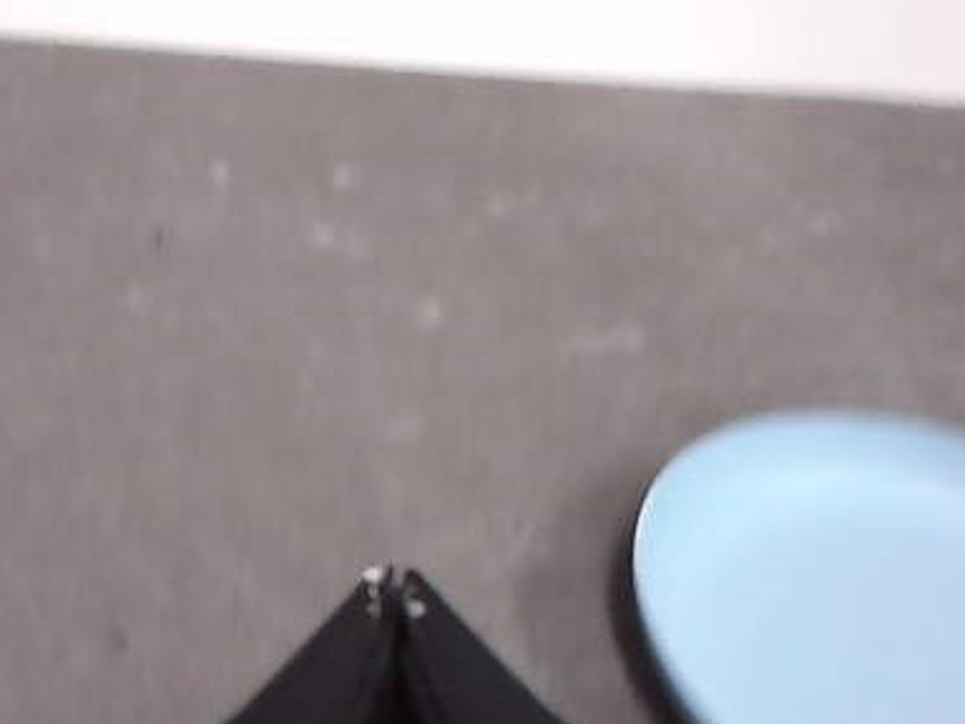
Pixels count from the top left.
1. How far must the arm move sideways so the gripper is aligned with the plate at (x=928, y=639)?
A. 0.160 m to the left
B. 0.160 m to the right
B
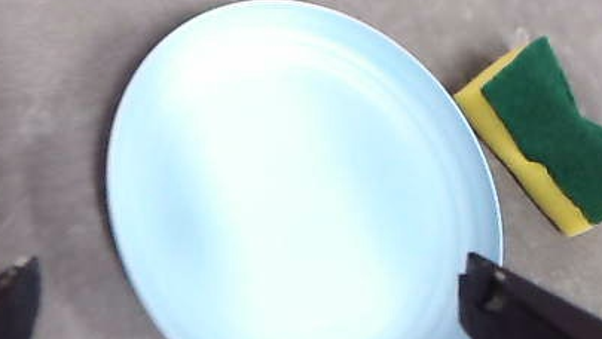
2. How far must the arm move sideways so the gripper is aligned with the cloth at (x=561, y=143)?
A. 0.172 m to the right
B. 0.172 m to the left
A
